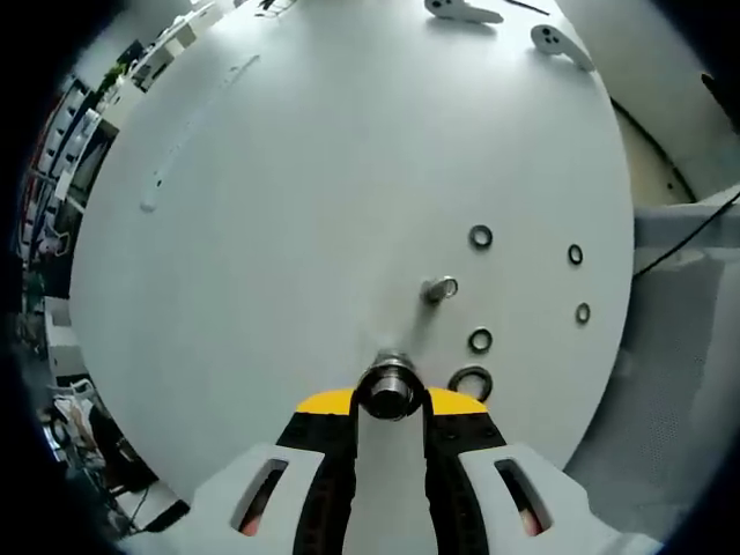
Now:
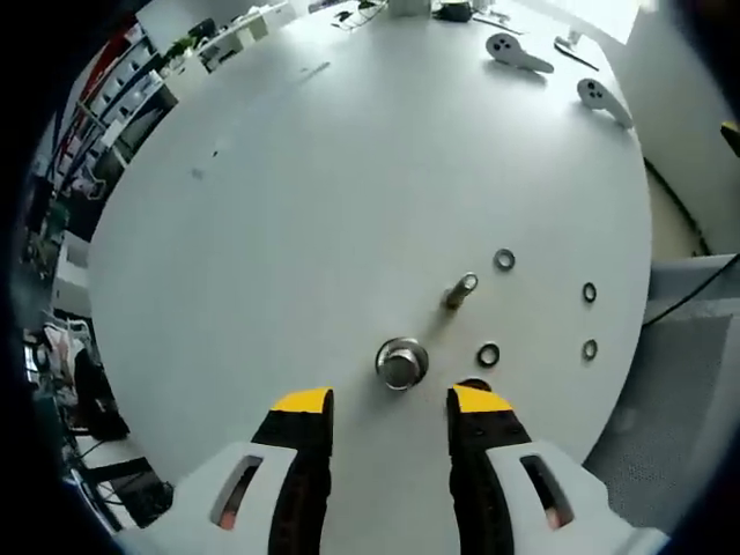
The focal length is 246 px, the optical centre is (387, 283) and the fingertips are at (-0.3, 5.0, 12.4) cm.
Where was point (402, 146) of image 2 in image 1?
[351, 130]
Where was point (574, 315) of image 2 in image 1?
[561, 280]
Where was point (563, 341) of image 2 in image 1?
[554, 310]
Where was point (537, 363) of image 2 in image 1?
[530, 338]
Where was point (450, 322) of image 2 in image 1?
[435, 315]
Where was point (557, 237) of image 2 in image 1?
[533, 201]
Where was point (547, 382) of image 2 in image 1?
[543, 354]
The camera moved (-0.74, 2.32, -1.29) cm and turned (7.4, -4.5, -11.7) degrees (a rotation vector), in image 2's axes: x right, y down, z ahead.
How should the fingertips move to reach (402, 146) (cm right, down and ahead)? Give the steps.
Same point in image 1: (351, 130)
Lens distortion: too large to triangulate
Depth by eye: about 22.7 cm
Right of the camera: about 1.6 cm
Down from the camera: about -14.3 cm
Offset = (right, down, depth) - fingertips = (1.6, -14.3, 22.7) - (-0.3, 5.0, 12.4) = (1.9, -19.3, 10.3) cm
Between the fingers? no
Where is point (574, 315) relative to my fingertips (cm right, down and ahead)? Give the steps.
Same point in image 1: (561, 280)
Lens distortion: significant, but it mostly cancels in the depth
With the camera's turn undone = (561, 280) rotated by (-7.4, 4.5, 11.7) degrees = (588, 353)
Disparity in y = 353 - 315 = 38 px
Pixels from centre = 353 - 283 = 70 px
Depth = (focal length * move down - pixels from centre * move ahead) / disparity = (246 * 2.32 - 70 * (-1.29)) / 38 = (570.72 - (-90.3)) / 38 = 661.02 / 38 = 17.4 cm
Right of the camera: about 16.9 cm
Down from the camera: about 2.8 cm
Offset = (right, down, depth) - fingertips = (16.9, 2.8, 17.4) - (-0.3, 5.0, 12.4) = (17.2, -2.2, 5.0) cm
Between the fingers? no
